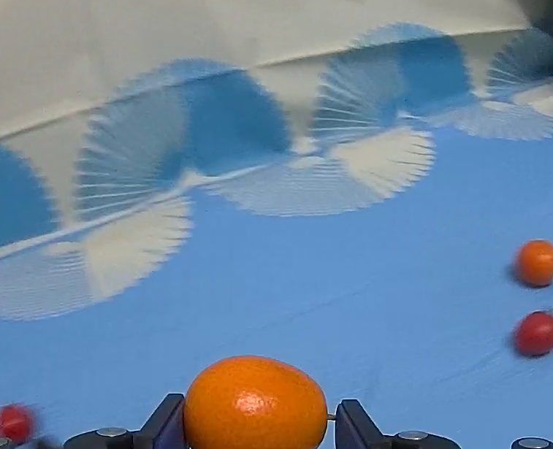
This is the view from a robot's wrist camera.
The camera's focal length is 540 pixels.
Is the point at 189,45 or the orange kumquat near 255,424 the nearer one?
orange kumquat near 255,424

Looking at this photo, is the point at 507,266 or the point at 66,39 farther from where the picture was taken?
point at 66,39

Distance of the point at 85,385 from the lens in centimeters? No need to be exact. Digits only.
40

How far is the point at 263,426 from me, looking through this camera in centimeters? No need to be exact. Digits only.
12

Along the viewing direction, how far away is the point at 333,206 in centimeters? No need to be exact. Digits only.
56

